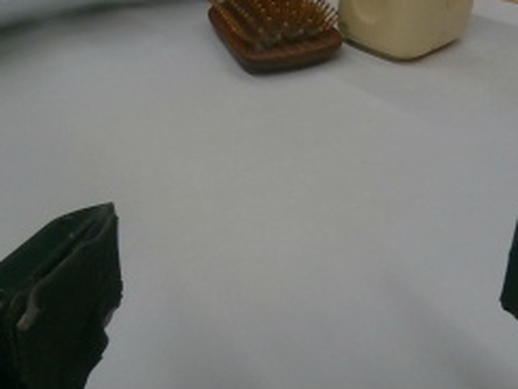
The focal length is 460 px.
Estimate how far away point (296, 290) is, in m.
0.192
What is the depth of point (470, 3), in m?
0.334
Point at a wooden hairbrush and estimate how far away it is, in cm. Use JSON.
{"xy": [272, 18], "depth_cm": 33.8}
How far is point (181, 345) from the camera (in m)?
0.176
